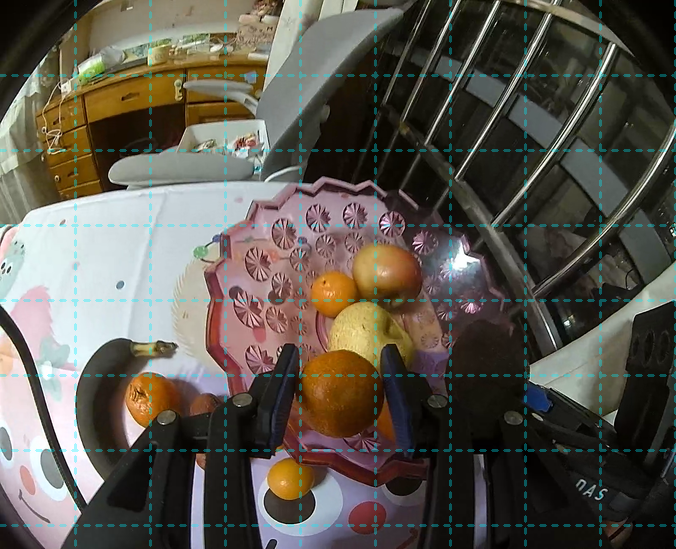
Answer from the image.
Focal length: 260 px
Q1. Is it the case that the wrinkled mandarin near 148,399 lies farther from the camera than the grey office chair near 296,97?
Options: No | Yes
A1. No

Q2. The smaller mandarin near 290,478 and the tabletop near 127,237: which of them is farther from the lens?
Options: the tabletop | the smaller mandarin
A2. the tabletop

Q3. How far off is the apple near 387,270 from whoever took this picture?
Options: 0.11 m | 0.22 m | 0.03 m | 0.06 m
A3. 0.22 m

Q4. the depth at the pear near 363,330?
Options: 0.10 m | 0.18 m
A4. 0.18 m

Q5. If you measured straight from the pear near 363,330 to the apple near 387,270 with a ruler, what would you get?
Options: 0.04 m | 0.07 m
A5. 0.07 m

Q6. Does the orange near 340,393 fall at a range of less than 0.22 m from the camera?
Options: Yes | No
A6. Yes

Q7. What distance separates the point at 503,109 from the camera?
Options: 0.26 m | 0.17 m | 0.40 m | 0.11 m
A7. 0.26 m

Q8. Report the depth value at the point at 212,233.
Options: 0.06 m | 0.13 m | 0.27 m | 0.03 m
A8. 0.27 m

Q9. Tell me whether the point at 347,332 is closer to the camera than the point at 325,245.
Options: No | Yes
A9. Yes

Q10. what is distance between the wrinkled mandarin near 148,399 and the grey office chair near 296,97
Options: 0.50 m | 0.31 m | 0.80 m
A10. 0.50 m

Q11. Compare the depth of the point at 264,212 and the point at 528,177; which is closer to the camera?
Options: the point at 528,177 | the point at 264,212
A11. the point at 264,212

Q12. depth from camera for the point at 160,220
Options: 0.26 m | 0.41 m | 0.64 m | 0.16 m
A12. 0.26 m

